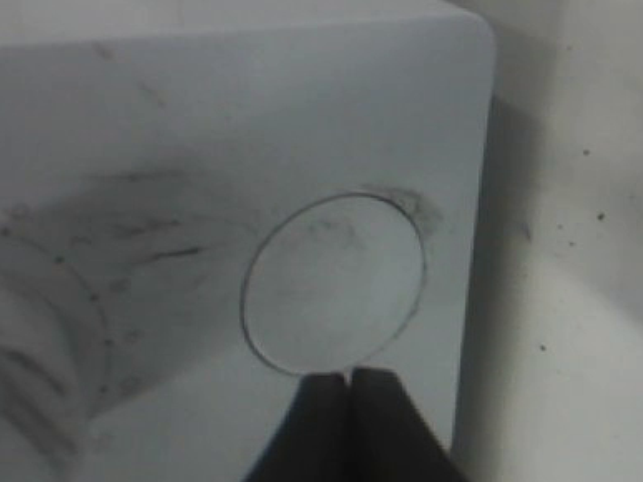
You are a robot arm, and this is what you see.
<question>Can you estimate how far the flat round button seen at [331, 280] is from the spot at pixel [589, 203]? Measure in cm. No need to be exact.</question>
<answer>Approximately 5 cm.</answer>
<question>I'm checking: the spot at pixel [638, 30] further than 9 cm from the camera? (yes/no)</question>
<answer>Yes.</answer>
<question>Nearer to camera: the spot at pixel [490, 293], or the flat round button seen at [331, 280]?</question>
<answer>The flat round button seen at [331, 280].</answer>
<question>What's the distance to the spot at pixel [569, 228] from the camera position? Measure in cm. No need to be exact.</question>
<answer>Approximately 15 cm.</answer>
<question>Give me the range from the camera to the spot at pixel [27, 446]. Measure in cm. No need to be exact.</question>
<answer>Approximately 11 cm.</answer>
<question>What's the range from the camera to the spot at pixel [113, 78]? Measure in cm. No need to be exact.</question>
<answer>Approximately 11 cm.</answer>
